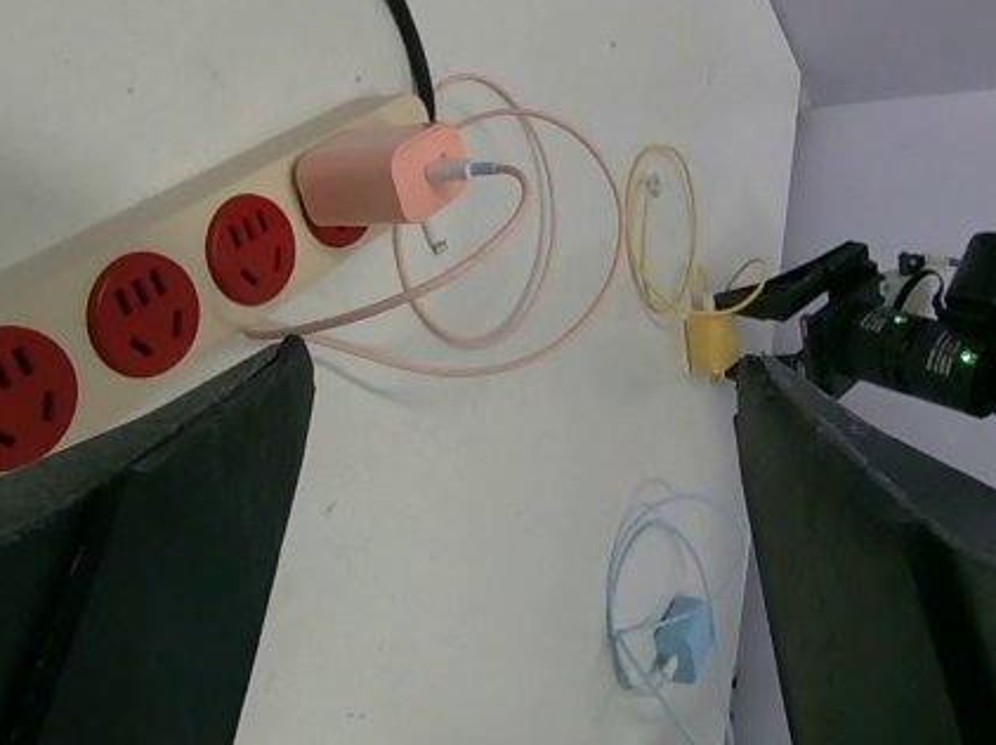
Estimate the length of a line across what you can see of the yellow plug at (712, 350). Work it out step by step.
Actual size ≈ 5.1 cm
Endpoints: (712, 312), (712, 378)
Apparent size = 378 - 312 = 66 px
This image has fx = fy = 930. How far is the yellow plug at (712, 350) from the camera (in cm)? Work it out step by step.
Depth = focal length · actual size / apparent size = 930 · 5.1 / 66 = 71.9 cm
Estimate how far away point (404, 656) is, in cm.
41.4
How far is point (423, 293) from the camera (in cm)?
42.1
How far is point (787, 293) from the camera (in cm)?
67.8
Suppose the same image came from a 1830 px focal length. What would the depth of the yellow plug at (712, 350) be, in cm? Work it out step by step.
Depth = focal length · actual size / apparent size = 1830 · 5.1 / 66 = 141.4 cm
